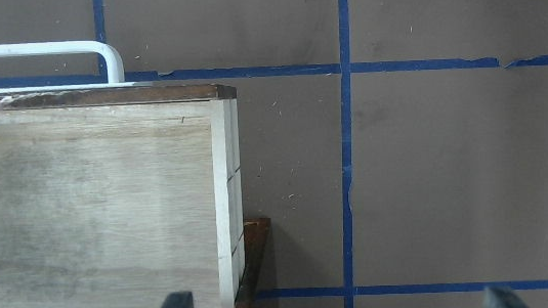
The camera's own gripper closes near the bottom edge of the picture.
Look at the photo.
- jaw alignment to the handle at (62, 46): 17.8 centimeters to the left; 9.7 centimeters up
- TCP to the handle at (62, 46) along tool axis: 17.9 centimeters
